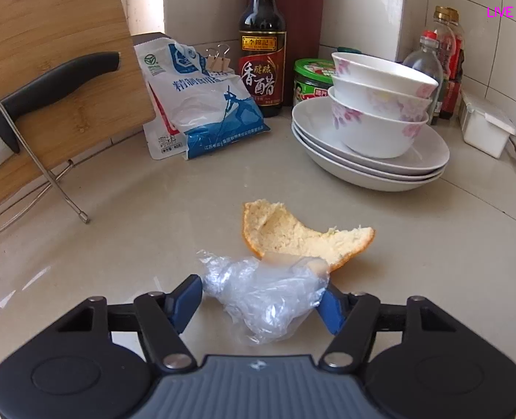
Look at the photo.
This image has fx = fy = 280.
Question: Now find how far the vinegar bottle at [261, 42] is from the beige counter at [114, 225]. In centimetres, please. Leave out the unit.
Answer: 28

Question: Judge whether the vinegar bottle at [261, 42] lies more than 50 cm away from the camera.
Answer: nope

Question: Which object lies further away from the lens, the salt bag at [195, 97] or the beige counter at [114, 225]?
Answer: salt bag

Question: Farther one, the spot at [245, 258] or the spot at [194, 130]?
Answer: spot at [194, 130]

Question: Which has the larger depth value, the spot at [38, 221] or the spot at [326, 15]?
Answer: spot at [326, 15]

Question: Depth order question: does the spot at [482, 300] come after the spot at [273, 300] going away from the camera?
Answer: yep

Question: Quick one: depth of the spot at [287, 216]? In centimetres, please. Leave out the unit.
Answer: 20

